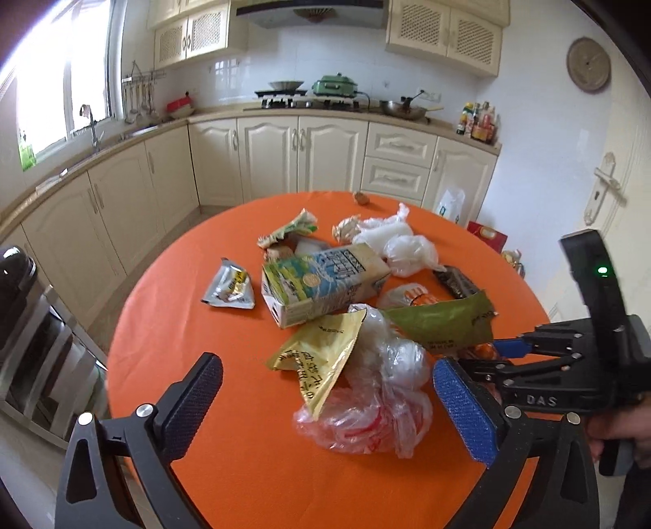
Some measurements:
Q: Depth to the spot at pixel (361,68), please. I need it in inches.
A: About 56.7 inches.
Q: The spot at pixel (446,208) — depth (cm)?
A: About 130.9 centimeters.
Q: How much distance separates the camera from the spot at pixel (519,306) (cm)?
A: About 35.5 centimeters.
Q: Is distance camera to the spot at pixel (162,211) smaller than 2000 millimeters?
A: Yes.
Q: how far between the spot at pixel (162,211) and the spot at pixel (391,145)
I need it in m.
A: About 1.545 meters.
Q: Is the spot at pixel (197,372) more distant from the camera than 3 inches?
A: Yes.
